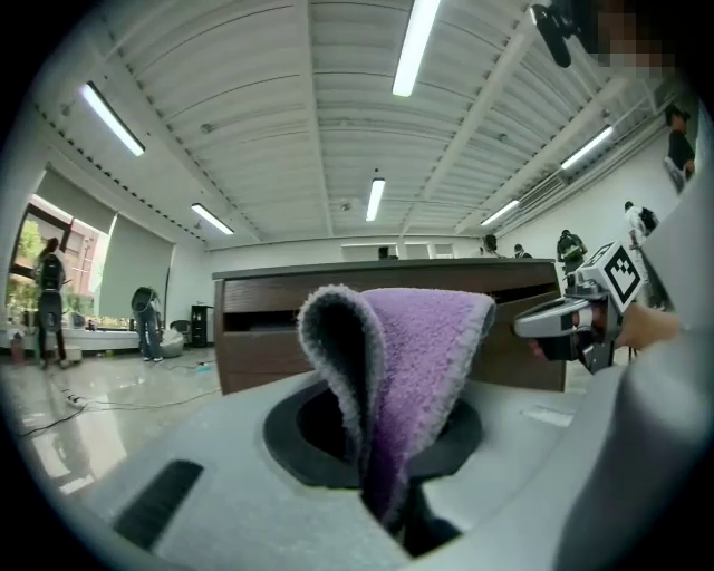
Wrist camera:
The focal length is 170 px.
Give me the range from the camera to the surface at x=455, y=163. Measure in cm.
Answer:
approximately 232.3 cm
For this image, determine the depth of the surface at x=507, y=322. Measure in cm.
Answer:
approximately 25.9 cm
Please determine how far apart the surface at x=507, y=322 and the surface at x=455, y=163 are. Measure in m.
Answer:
approximately 3.174 m
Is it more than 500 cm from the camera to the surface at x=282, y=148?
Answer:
no
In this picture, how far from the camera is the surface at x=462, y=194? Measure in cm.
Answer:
approximately 314.5 cm
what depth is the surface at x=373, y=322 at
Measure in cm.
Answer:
approximately 7.7 cm
